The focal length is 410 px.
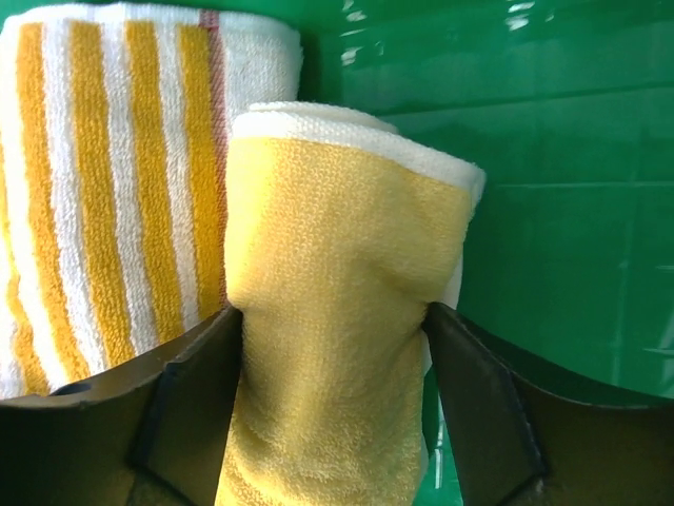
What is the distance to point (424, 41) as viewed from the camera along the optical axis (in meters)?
0.141

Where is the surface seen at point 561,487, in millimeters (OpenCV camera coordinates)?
(35, 36, 64)

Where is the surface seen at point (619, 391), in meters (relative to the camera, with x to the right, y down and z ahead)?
(0.048, 0.023, 0.070)

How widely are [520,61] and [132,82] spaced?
12.0cm

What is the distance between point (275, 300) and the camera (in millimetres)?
108

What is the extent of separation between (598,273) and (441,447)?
8.7 centimetres

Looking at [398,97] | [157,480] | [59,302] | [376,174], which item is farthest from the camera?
[398,97]

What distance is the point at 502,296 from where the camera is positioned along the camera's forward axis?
142 millimetres

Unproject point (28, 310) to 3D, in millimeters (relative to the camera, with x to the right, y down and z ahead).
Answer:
(-95, 16, 124)

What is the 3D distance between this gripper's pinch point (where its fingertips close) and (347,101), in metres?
0.079

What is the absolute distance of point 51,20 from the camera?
0.120 m

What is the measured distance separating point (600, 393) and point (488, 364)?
2.4 centimetres

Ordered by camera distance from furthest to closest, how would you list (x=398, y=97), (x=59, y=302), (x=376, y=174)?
(x=398, y=97)
(x=59, y=302)
(x=376, y=174)

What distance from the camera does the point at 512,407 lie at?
76mm

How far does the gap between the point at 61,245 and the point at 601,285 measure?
16.4cm

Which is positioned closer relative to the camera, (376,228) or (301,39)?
(376,228)

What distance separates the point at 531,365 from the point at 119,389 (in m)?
0.082

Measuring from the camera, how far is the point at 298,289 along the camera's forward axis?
105mm

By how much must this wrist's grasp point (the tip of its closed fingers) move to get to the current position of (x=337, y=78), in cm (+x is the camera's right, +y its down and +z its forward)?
(0.0, -8.8, 0.8)

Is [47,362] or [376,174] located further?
[47,362]

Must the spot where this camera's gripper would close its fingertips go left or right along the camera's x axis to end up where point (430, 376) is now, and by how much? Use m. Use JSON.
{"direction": "right", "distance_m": 0.035}

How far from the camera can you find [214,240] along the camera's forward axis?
0.441ft

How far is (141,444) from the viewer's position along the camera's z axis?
70mm

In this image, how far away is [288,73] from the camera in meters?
0.141

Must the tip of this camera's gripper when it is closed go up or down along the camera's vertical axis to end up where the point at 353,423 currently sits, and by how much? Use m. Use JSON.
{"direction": "down", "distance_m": 0.026}

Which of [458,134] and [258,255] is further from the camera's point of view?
[458,134]

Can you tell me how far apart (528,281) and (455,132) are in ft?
0.185
